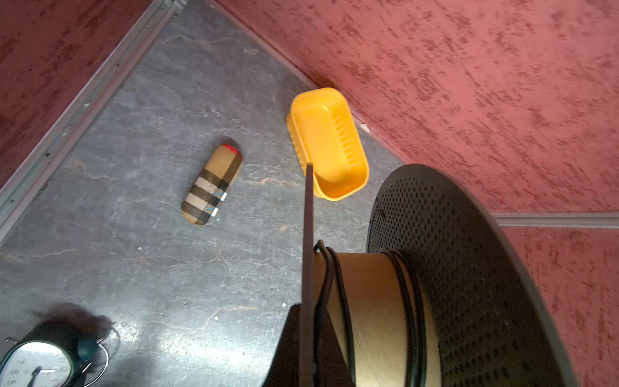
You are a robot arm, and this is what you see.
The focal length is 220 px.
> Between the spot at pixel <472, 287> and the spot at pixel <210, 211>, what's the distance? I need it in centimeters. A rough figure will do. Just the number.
42
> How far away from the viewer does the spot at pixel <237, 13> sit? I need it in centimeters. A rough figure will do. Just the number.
51
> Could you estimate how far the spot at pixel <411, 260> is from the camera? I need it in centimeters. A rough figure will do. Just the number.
13
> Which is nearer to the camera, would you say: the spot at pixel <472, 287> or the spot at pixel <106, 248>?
spot at pixel <472, 287>
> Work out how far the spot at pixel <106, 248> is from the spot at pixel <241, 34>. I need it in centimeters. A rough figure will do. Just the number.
50
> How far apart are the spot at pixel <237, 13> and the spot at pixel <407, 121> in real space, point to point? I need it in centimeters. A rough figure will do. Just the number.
50
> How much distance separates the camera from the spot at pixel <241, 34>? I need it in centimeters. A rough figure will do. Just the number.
51
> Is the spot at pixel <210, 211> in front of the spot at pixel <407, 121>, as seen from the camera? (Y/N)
Y
